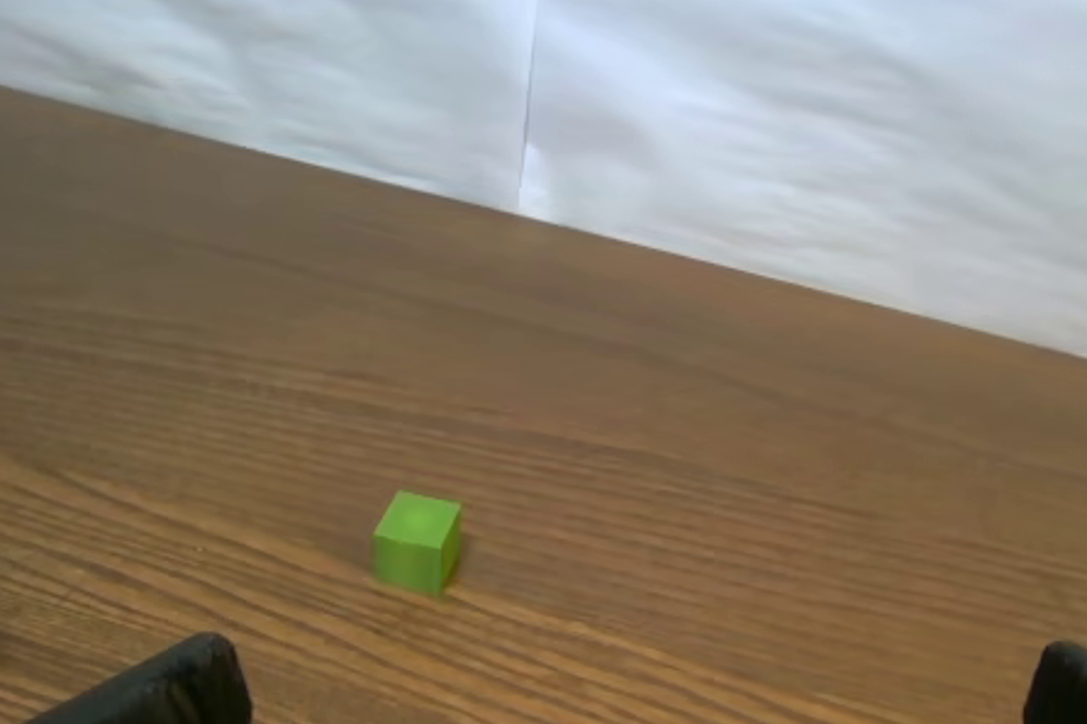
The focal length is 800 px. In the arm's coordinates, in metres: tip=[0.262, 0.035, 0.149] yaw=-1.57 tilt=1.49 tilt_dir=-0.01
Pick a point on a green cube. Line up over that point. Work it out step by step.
Green cube: at (422, 525)
Where the gripper would land: below the image
Offset right in the image ≈ -0.065 m
Offset up in the image ≈ 0.175 m
Image right, in the arm's axes = (cos(yaw), sin(yaw)) = (cos(-1.57), sin(-1.57)) = (0.001, -1.000)
Image up, in the arm's axes = (-sin(yaw), cos(yaw)) = (1.000, 0.001)
Move = offset right × image right + offset up × image up = -0.065 × (0.001, -1.000) + 0.175 × (1.000, 0.001) = (0.175, 0.065) m
New position = tip + move = (0.262, 0.035) + (0.175, 0.065) = (0.437, 0.100) m
Distance to move = √(0.175² + 0.065²) = 0.187 m
Already lined up (within 0.02 m)? 0.187 ≥ 0.02, so no
